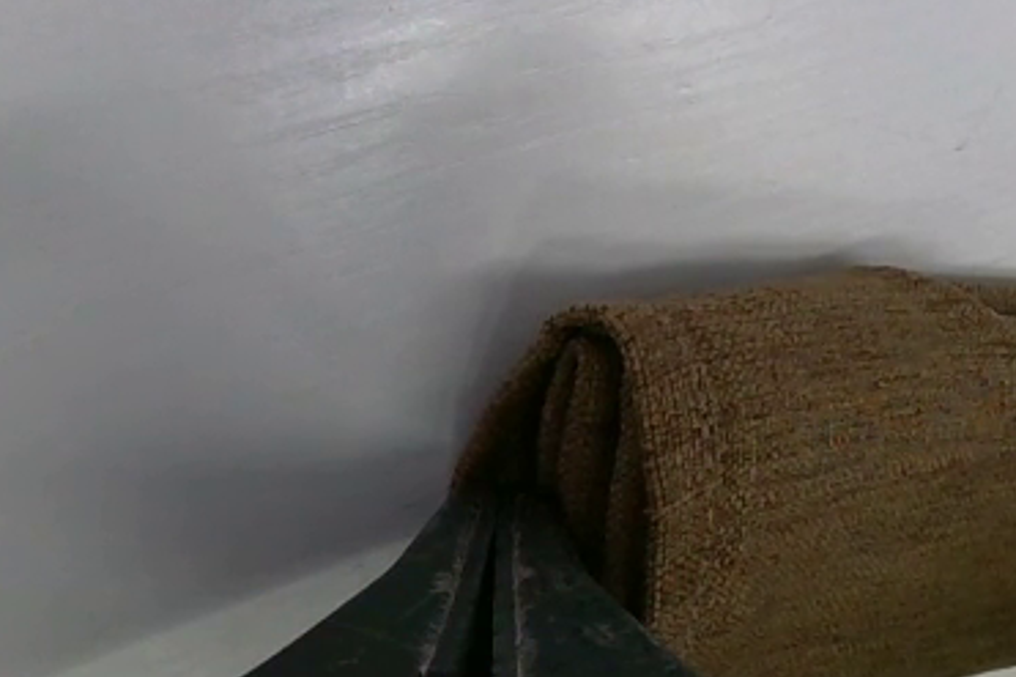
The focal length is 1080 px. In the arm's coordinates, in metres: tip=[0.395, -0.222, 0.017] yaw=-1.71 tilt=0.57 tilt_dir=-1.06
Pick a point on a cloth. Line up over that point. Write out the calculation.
Cloth: pixel (822, 478)
Going straight down, the gripper lands at: (491, 491)
Error right in the picture ≈ 0.034 m
Error up in the picture ≈ 0.009 m
Picture right, in the arm's axes = (cos(yaw), sin(yaw)) = (cos(-1.71), sin(-1.71)) = (-0.139, -0.990)
Picture up, in the arm's axes = (-sin(yaw), cos(yaw)) = (0.990, -0.139)
Move = error right · picture right + error up · picture up = 0.034 · (-0.139, -0.990) + 0.009 · (0.990, -0.139) = (0.004, -0.035) m
Goal = tip + move = (0.395, -0.222) + (0.004, -0.035) = (0.399, -0.257) m
Distance to move = √(0.004² + (-0.035)²) = 0.035 m
Lined up before moving (within 0.02 m)? 0.035 ≥ 0.02, so no
